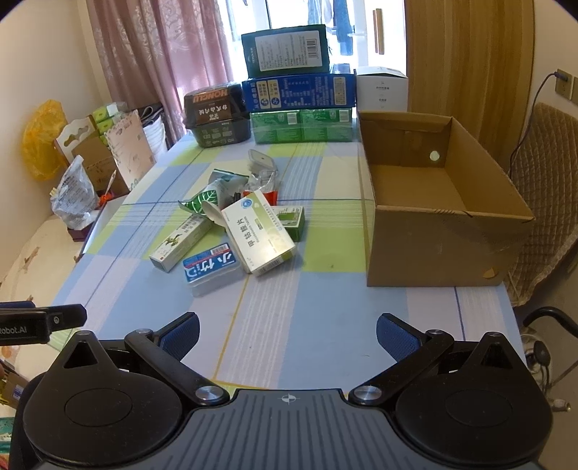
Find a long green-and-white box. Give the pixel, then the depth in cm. (180, 242), 42cm
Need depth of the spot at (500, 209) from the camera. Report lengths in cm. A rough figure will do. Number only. 30
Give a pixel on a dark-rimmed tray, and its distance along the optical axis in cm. no dark-rimmed tray in view
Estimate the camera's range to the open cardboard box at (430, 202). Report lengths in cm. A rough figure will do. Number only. 45
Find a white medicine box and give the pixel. (258, 231)
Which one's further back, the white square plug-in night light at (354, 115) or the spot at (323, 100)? not in this picture
